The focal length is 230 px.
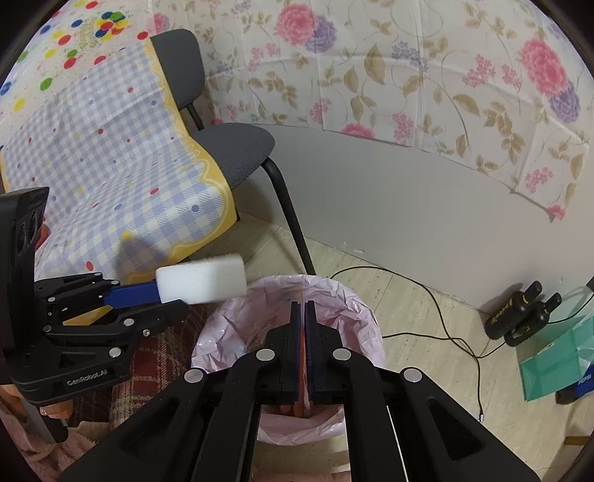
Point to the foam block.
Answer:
(202, 280)

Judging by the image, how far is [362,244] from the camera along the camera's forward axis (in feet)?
2.228

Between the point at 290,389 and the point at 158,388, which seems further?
the point at 158,388

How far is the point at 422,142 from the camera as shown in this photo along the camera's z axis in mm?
366

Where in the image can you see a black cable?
(437, 304)

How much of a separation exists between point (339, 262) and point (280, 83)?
562mm

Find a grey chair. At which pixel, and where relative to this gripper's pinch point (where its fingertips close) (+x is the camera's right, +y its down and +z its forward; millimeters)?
(230,148), offset (-106, -195, 183)

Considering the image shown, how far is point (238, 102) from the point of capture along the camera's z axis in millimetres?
548

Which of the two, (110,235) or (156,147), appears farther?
(156,147)

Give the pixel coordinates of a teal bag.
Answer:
[557,363]

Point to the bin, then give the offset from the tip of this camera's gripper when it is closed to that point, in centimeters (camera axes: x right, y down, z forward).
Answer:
(238,323), offset (-10.5, 8.3, 23.8)

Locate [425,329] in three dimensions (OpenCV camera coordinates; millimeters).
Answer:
(356, 216, 551)

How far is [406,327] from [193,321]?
0.539 m

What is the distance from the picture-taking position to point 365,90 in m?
0.356

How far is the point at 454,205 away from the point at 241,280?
0.468m

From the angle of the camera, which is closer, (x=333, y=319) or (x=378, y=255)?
(x=333, y=319)

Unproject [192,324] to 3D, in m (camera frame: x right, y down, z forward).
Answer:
(-0.212, 0.142, 0.403)

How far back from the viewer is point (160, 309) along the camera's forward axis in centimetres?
12.9

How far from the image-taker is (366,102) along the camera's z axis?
1.227 ft

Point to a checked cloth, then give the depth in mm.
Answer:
(111, 178), 399 mm

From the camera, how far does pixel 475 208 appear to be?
14.87 inches

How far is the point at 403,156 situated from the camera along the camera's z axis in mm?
414

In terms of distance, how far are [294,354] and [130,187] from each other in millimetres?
396
